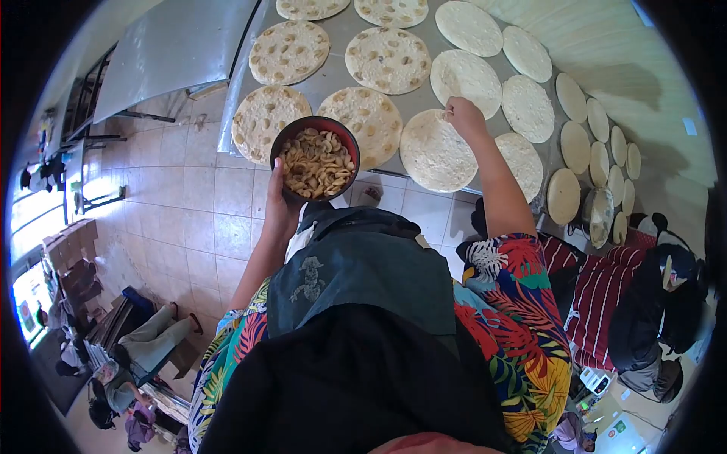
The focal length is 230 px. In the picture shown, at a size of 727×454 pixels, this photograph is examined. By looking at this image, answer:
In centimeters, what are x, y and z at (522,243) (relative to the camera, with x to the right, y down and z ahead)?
(21.6, 0.7, 27.5)

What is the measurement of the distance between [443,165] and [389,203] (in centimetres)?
80.2

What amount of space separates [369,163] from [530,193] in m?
0.454

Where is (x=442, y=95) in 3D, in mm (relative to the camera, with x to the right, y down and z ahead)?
(176, -340, 455)

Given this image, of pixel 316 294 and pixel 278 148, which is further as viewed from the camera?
pixel 278 148

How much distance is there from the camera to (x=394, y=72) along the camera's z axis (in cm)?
43.7

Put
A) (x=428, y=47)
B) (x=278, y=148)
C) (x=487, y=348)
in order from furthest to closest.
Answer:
(x=428, y=47) → (x=278, y=148) → (x=487, y=348)

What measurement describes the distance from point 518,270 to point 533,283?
0.097 feet

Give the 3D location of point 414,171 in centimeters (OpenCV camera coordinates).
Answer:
(10.7, -15.3, 50.8)

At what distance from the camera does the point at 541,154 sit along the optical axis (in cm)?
51.2

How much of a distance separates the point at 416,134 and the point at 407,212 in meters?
0.843

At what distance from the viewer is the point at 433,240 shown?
4.514 feet

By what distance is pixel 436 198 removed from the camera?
1.296 meters

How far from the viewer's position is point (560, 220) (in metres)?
0.628

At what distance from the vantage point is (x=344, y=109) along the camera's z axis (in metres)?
0.456

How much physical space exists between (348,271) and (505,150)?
0.528 metres

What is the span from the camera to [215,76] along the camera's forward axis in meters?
0.463

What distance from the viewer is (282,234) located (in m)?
0.351

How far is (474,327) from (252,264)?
325 millimetres

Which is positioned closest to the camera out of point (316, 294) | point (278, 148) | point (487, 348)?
point (487, 348)

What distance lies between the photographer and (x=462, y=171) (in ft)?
1.677

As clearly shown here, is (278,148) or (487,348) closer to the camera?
(487,348)
